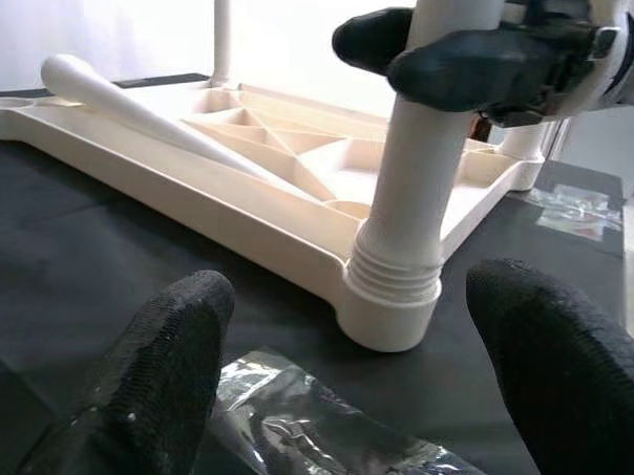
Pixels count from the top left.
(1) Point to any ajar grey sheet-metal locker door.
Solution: not in frame
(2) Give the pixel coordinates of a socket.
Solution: (x=392, y=299)
